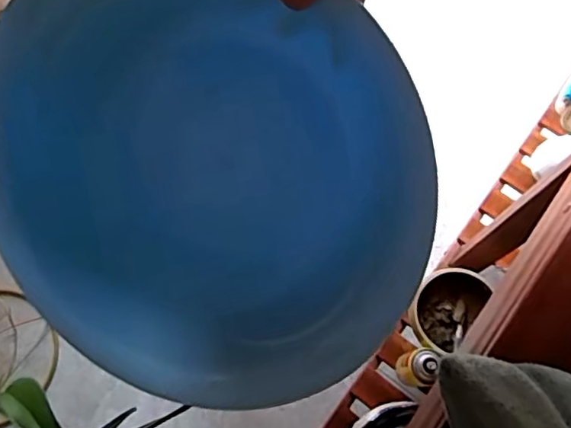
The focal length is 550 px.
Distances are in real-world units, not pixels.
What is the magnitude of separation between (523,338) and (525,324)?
11 millimetres

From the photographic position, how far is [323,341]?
0.462 meters

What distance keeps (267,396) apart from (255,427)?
0.708 m

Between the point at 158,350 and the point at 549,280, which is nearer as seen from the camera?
the point at 549,280

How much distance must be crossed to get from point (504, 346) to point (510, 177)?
0.853m

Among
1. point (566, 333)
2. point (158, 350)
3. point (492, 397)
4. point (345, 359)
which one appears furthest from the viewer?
point (158, 350)

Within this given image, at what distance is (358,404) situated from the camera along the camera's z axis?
1.035 meters

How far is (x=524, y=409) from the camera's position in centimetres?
34.0

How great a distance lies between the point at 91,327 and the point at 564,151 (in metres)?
0.991

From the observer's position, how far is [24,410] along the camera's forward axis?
2.099ft

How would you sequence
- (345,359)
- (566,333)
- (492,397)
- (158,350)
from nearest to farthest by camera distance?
(492,397)
(566,333)
(345,359)
(158,350)

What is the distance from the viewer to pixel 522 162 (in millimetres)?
1161

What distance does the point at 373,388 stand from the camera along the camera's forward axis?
1009 mm

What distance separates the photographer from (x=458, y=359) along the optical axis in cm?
35.3

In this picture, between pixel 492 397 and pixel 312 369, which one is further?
pixel 312 369

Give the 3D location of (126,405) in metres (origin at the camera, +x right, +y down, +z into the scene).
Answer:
(-0.313, 0.376, 1.094)

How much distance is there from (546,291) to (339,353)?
0.534 feet

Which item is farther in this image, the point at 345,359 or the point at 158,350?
the point at 158,350

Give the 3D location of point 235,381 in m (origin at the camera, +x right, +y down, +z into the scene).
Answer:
(-0.043, 0.142, 0.472)

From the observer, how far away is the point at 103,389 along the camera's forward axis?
3.663 feet

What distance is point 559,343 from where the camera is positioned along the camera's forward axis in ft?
1.260

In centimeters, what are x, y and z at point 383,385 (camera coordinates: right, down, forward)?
(17.5, 30.8, 100.1)

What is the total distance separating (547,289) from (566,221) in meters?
0.061
